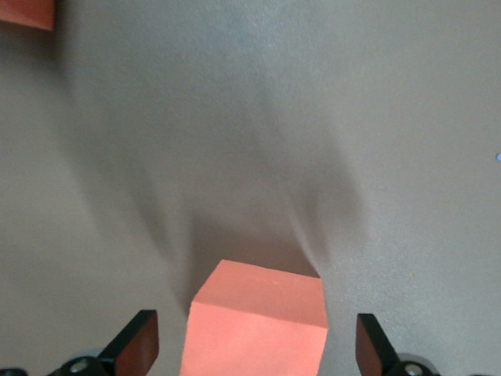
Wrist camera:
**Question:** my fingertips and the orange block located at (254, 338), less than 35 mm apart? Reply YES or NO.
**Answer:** YES

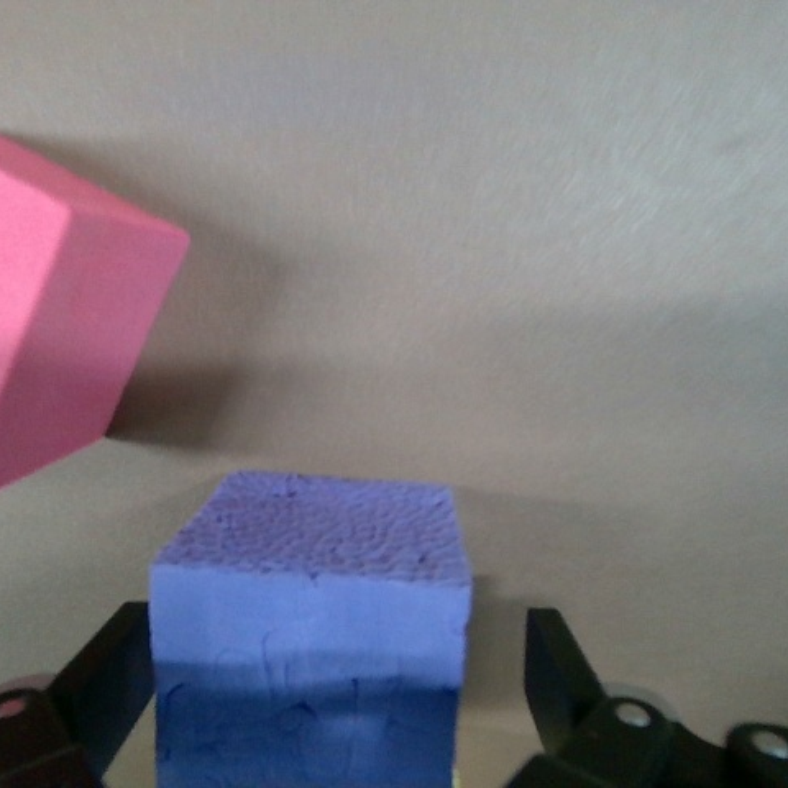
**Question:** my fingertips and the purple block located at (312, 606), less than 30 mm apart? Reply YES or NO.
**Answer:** NO

